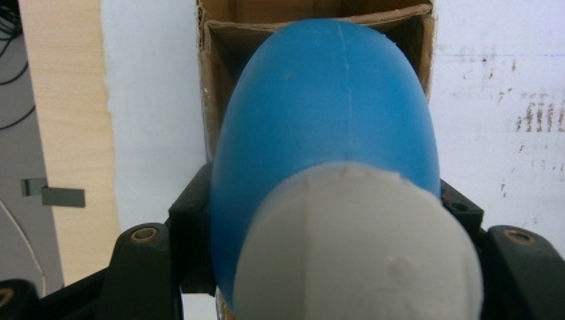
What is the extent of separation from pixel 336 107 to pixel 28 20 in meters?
0.35

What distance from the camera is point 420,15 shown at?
0.408 ft

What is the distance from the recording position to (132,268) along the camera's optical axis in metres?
0.07

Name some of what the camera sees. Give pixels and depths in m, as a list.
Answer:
- bottle (325, 120): 0.077 m

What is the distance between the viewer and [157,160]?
299 mm

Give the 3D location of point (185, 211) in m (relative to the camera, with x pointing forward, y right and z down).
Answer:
(0.088, -0.029, 0.015)

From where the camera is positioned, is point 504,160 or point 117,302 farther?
point 504,160

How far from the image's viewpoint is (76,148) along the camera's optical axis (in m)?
0.31

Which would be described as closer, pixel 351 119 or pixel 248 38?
pixel 351 119

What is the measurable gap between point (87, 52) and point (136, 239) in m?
0.29

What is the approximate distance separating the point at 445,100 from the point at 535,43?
102 mm

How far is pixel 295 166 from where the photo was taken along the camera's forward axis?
7.5 centimetres

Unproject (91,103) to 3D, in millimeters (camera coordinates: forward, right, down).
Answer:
(297, -198, -59)

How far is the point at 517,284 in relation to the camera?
0.06 m

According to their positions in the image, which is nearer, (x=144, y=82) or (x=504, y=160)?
(x=144, y=82)

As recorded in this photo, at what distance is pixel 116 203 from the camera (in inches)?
12.11

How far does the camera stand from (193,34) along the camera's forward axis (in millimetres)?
276

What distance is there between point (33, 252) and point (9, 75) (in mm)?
605
